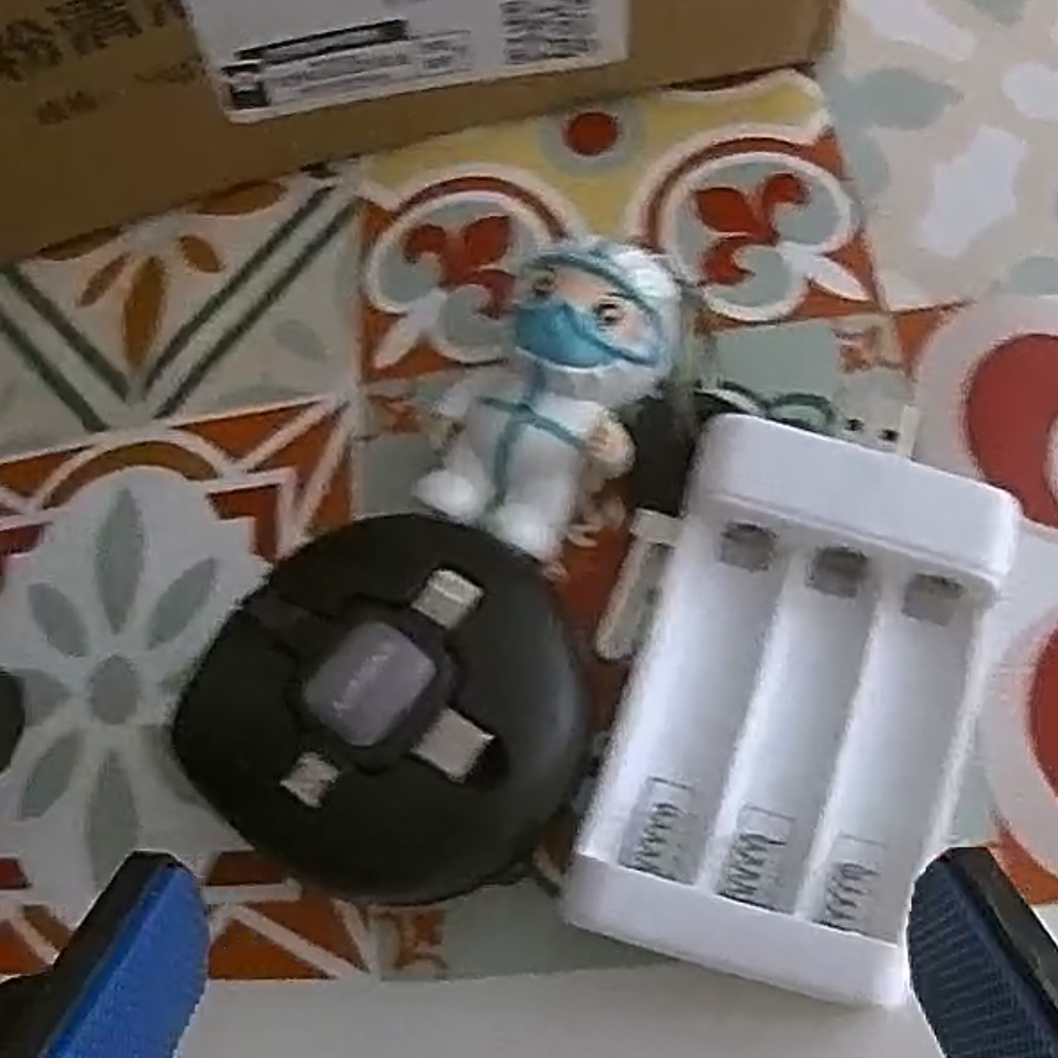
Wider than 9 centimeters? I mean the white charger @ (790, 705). No
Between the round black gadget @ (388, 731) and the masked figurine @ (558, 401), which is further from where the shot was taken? masked figurine
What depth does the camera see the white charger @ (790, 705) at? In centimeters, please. 14.8
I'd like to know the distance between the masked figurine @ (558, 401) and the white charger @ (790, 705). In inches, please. 2.2
